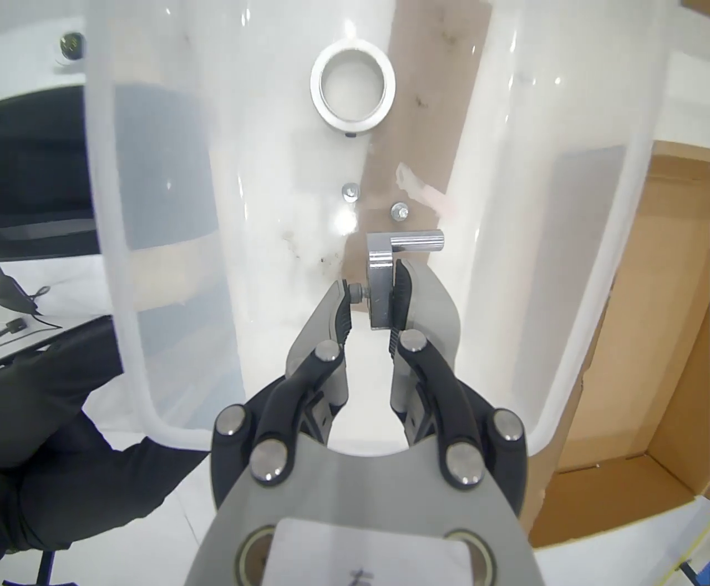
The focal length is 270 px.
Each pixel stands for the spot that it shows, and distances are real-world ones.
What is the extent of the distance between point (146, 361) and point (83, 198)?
0.66m

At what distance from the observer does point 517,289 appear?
213 millimetres

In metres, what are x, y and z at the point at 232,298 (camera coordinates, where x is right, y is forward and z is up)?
(-0.097, 0.195, -0.015)

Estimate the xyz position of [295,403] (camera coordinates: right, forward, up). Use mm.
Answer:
(-18, 72, -34)

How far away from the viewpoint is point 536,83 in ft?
0.56

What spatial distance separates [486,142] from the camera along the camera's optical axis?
0.18 metres

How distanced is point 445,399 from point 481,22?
8.47 inches

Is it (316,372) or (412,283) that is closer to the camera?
(316,372)

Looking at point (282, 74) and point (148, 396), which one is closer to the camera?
point (148, 396)

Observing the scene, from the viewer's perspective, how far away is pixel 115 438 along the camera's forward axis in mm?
1061

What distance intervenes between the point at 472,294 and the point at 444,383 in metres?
0.15

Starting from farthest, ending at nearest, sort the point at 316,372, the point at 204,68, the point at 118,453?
1. the point at 118,453
2. the point at 204,68
3. the point at 316,372

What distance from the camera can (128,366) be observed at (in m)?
0.10

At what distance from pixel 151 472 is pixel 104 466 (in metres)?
0.10

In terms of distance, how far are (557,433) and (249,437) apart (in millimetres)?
211

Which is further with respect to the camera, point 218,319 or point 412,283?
point 218,319

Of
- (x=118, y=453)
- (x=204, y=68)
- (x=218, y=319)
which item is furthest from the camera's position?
(x=118, y=453)

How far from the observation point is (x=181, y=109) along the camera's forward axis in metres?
0.14

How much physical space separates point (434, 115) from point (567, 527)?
0.36 meters

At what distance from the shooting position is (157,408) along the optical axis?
0.368ft

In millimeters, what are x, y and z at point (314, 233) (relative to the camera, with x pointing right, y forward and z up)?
(-33, 186, 31)

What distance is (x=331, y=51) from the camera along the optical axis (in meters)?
0.14

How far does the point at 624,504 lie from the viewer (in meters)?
0.23
